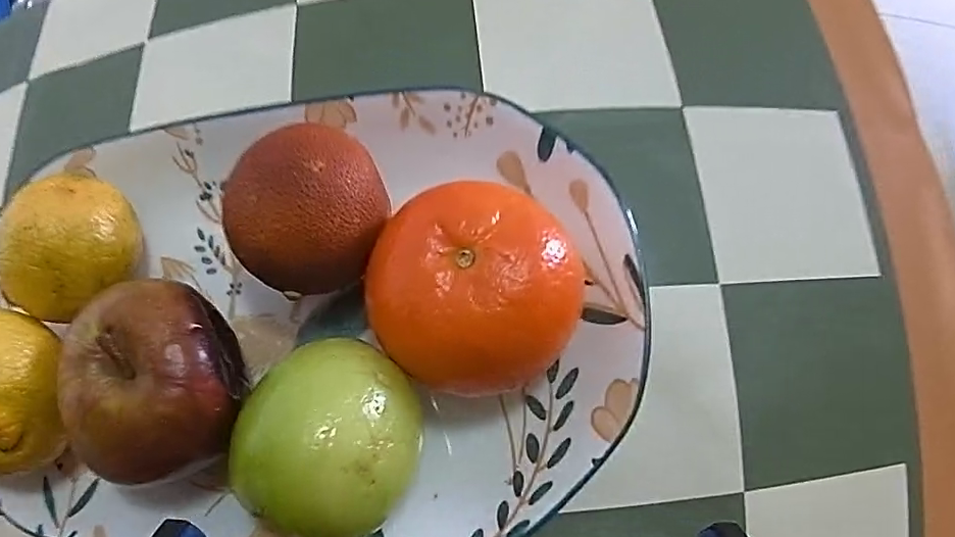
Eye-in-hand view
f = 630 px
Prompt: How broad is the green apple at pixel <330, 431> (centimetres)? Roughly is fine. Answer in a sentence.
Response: The width across the green apple at pixel <330, 431> works out to 5 cm.

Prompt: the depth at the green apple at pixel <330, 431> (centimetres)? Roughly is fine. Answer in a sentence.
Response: In this image, the depth of the green apple at pixel <330, 431> is roughly 16 cm.

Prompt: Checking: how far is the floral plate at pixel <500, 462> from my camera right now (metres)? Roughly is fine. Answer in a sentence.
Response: Along the camera's viewing axis, the floral plate at pixel <500, 462> is 0.19 m out.

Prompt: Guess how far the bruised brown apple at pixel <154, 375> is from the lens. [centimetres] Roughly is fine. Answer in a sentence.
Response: From the lens, the bruised brown apple at pixel <154, 375> is about 16 cm away.

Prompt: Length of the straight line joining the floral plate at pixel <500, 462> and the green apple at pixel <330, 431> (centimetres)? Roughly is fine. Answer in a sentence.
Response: The 3D distance between the floral plate at pixel <500, 462> and the green apple at pixel <330, 431> comes to 6 cm.

